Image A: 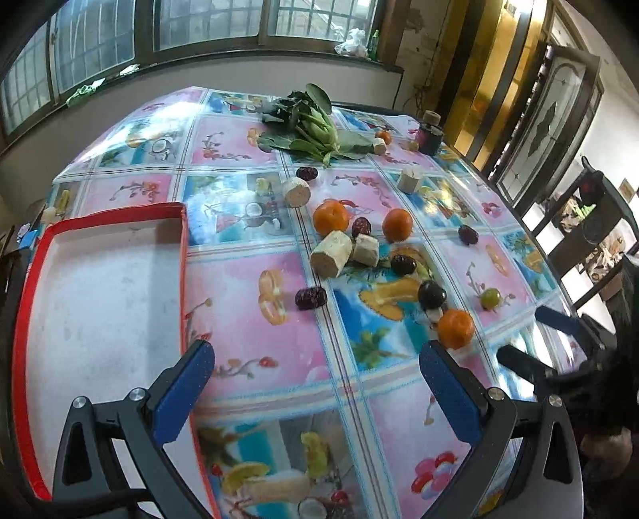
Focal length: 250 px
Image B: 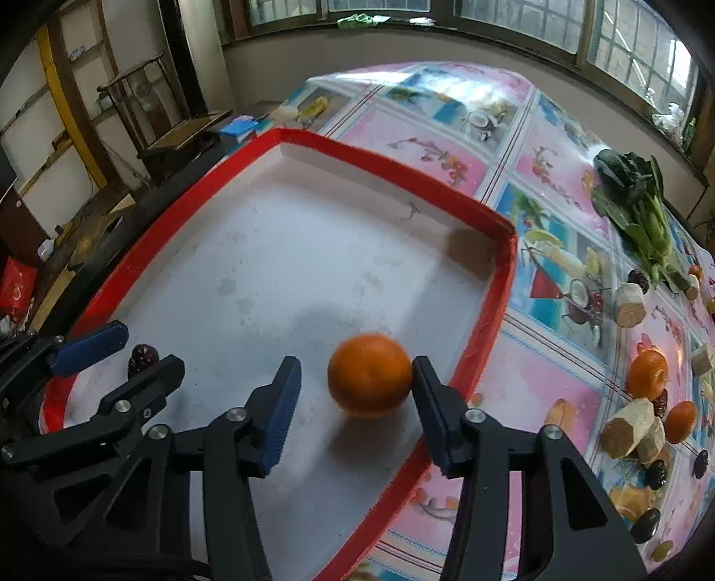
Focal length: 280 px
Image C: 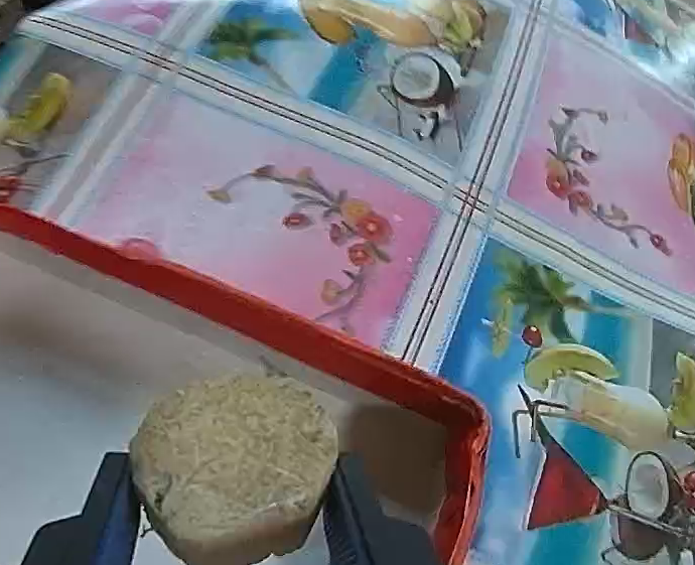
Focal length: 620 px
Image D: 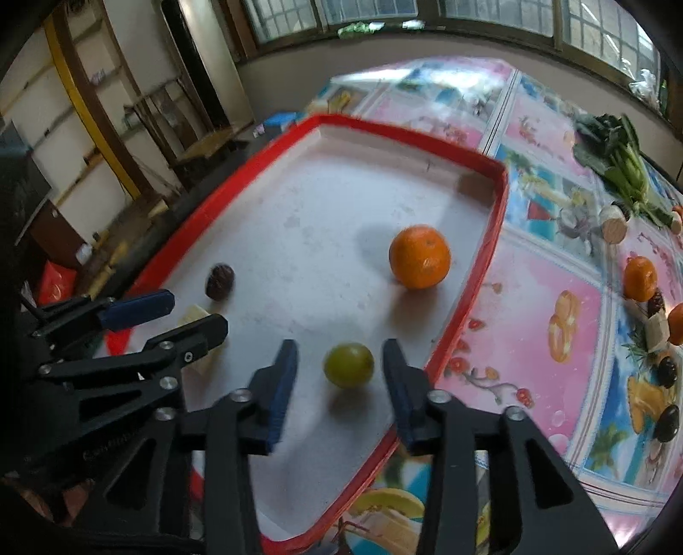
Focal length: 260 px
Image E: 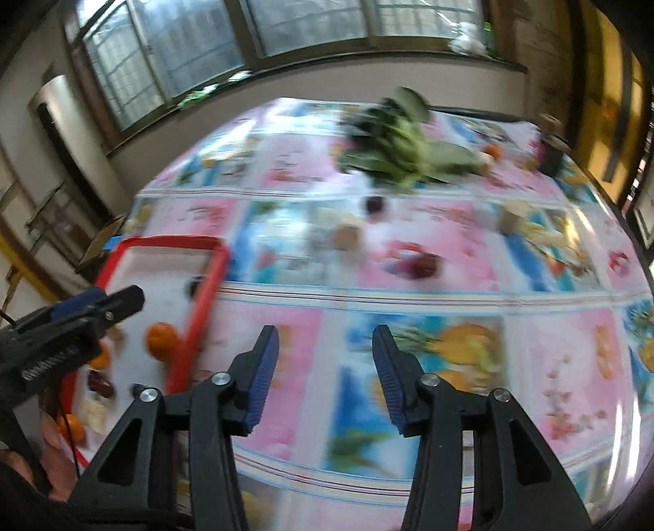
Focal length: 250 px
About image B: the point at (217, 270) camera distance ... 15.4 centimeters
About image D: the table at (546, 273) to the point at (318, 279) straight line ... 15.4 centimeters
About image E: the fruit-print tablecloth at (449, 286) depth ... 18.3 centimeters
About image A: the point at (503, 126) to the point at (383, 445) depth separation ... 85.1 centimeters
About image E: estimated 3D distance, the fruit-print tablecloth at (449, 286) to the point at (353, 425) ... 12.7 centimeters
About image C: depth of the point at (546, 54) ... 29.0 centimeters
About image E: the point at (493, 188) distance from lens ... 24.3 centimeters
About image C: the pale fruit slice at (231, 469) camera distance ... 9.7 centimeters
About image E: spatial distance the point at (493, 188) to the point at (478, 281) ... 14.6 centimeters
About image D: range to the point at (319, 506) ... 9.2 centimeters
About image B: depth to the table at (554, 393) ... 11.6 centimeters
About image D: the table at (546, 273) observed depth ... 13.6 centimeters
